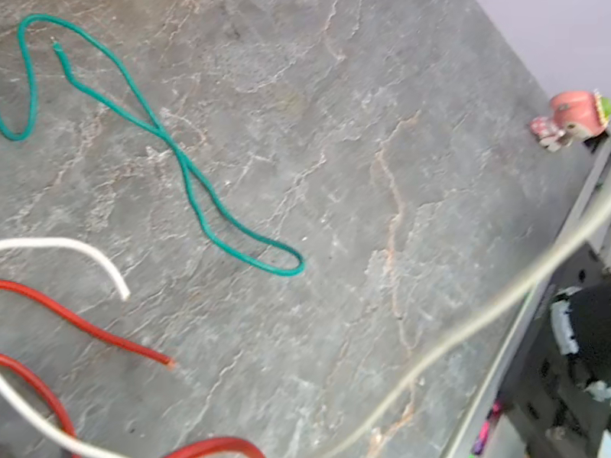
Question: Estimate the true distance between pixel (206, 419) and pixel (110, 316). Give it in cm. Format: JSON
Answer: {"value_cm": 5.4}

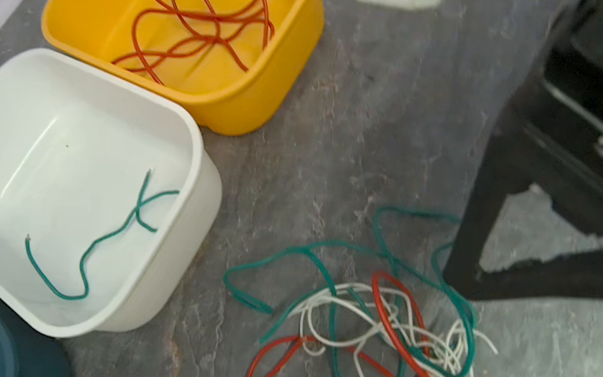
Question: Estimate the true distance between pixel (54, 215) and pixel (558, 162). Give it in cm. Format: JSON
Answer: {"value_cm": 38.4}

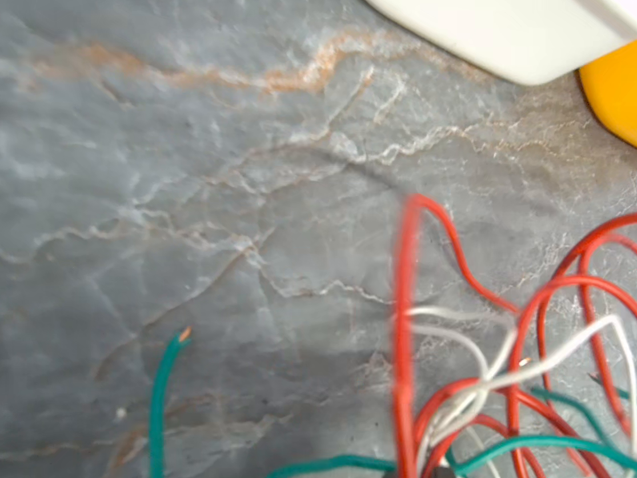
Question: Estimate the true distance between pixel (5, 223) and pixel (255, 381). Give it in cm. Format: JSON
Answer: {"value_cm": 6.3}

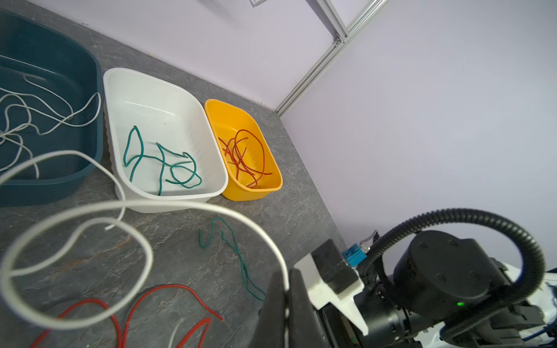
Question: Estimate the true distance between pixel (319, 210) and pixel (323, 52). Give it in cm. Format: JSON
Answer: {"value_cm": 59.3}

